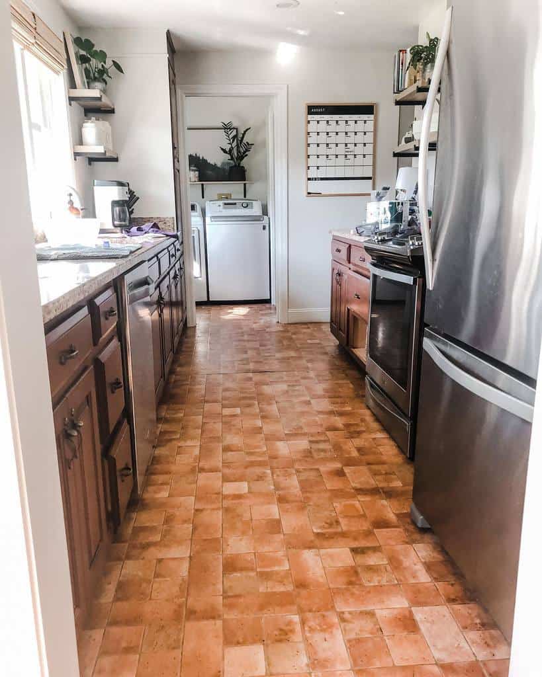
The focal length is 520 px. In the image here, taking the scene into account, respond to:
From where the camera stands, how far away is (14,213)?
2.15 feet

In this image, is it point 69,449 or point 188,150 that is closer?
point 69,449

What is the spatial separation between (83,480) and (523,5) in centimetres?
141

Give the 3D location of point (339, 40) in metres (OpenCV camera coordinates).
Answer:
(0.55, -2.40, 4.22)

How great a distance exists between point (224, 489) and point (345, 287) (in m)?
1.90

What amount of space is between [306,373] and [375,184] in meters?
2.24

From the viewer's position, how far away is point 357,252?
10.3 feet

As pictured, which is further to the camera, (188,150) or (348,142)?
(188,150)

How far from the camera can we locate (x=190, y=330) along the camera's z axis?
4.73 metres

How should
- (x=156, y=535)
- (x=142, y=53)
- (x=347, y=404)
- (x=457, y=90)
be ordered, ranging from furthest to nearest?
(x=142, y=53), (x=347, y=404), (x=156, y=535), (x=457, y=90)

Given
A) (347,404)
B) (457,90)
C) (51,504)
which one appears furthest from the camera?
(347,404)

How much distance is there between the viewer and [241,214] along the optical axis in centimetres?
590

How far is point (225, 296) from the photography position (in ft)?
19.9

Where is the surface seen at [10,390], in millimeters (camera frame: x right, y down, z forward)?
(-325, 65, 653)

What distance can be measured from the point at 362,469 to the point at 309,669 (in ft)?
3.31

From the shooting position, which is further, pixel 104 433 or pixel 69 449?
pixel 104 433

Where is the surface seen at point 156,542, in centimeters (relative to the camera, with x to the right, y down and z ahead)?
(-37, 66, 168)

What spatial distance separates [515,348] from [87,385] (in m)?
1.00

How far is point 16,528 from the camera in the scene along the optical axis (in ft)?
2.28

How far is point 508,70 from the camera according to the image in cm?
112

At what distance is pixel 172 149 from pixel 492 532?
3.66 metres

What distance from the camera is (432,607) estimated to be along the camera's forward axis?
1401mm

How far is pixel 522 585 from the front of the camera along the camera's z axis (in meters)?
0.96
